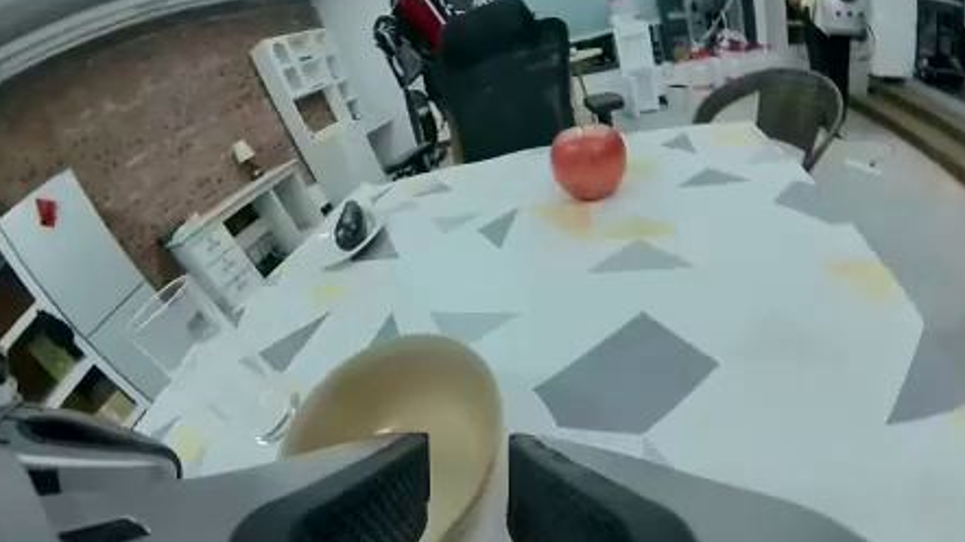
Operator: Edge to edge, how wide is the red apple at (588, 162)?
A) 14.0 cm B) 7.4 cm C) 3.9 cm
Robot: B
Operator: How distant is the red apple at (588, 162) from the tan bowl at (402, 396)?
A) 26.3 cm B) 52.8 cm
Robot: A
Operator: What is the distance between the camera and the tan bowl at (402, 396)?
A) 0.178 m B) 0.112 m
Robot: A
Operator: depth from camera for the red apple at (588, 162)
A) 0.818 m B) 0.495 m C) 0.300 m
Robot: C
